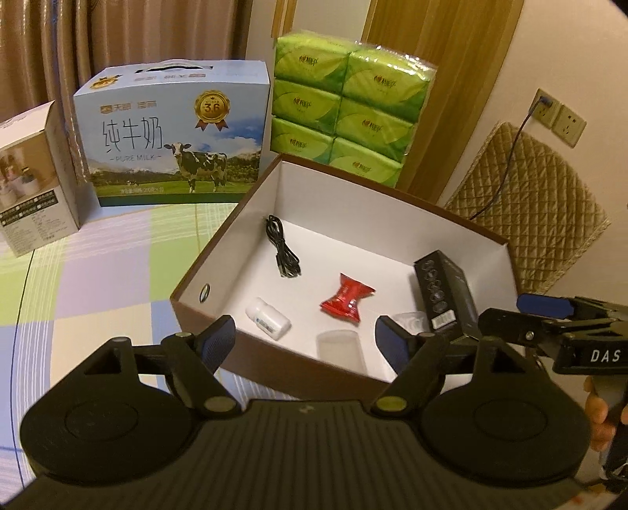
Behind the checked tablecloth near [98, 282], at a greater camera distance, sits the point at [514, 139], by 28 centimetres.
The distance between the lens and the point at [434, 104] is 62 centimetres.
The vector from the point at [418, 294] to the checked tablecloth near [98, 282] has a length of 44 centimetres.
Between the point at [510, 113] and the point at [268, 359], the distance is 89 centimetres.
Of the pair the point at [149, 95] and the point at [418, 294], the one farther out is the point at [418, 294].
